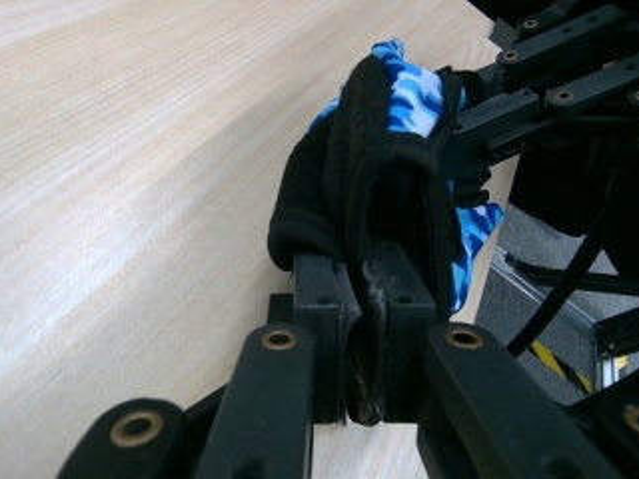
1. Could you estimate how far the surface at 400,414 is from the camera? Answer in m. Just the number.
0.071
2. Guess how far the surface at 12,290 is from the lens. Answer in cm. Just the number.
10.6
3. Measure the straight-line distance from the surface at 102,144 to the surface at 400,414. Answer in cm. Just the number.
12.3
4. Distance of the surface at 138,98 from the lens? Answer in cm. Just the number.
15.5
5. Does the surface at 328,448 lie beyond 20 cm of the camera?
nope
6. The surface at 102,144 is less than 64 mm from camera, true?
nope
